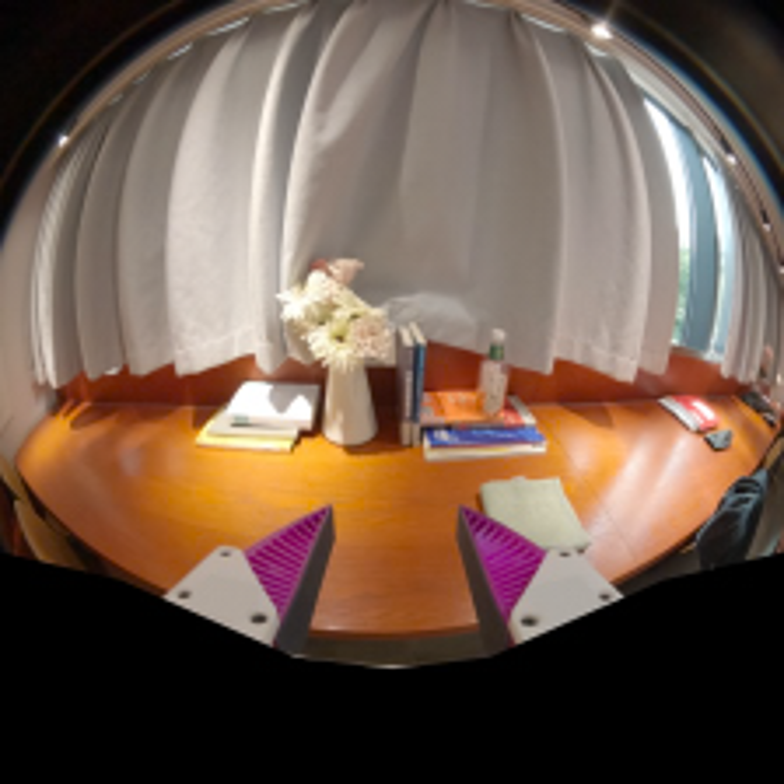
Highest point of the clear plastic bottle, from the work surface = 24.0 centimetres
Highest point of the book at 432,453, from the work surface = 2.6 centimetres
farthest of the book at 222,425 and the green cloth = The book
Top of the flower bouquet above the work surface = 38.0 centimetres
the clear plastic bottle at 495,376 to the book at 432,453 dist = 22.1 centimetres
